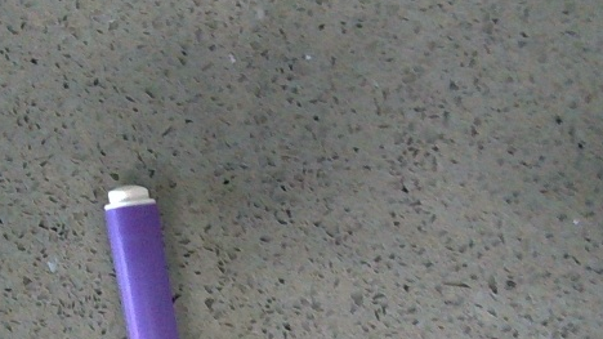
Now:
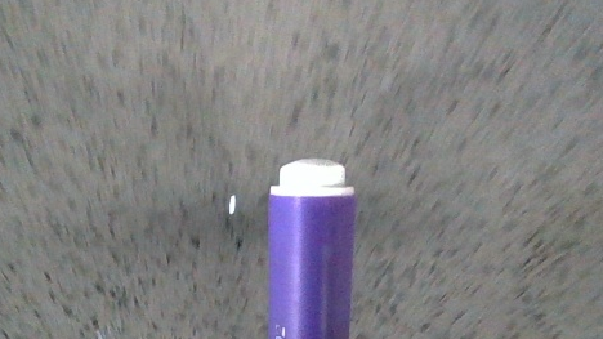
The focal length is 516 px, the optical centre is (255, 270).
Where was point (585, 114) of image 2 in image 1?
[440, 17]
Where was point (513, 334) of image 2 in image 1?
[394, 221]
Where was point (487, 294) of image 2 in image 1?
[368, 189]
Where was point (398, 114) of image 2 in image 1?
[273, 41]
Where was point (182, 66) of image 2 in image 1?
[81, 25]
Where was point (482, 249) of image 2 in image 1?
[359, 151]
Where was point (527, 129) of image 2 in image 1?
[389, 39]
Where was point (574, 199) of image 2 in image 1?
[436, 96]
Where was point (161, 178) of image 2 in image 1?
[79, 126]
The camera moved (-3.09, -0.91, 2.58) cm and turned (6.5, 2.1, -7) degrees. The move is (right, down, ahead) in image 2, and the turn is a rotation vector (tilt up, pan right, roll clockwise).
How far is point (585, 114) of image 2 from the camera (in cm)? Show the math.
Match in image 1: (440, 17)
Lens distortion: small
Without the rotation = (440, 17) rotated by (-6.5, -2.1, 7) degrees = (436, 110)
Disparity in x = 436 - 585 = -149 px
Pixels from centre = 436 - 255 = 181 px
Depth = (focal length × move right - pixels from centre × move ahead) / disparity = (516 × (-3.09) - 181 × 2.58) / (-149) = (-1594.44 - 466.98) / (-149) = -2061.42 / (-149) = 13.8 cm
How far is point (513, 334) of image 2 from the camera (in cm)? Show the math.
Match in image 1: (394, 221)
Lens distortion: small
Without the rotation = (394, 221) rotated by (-6.5, -2.1, 7) degrees = (375, 296)
Disparity in x = 375 - 513 = -138 px
Pixels from centre = 375 - 255 = 120 px
Depth = (focal length × move right - pixels from centre × move ahead) / disparity = (516 × (-3.09) - 120 × 2.58) / (-138) = (-1594.44 - 309.6) / (-138) = -1904.04 / (-138) = 13.8 cm
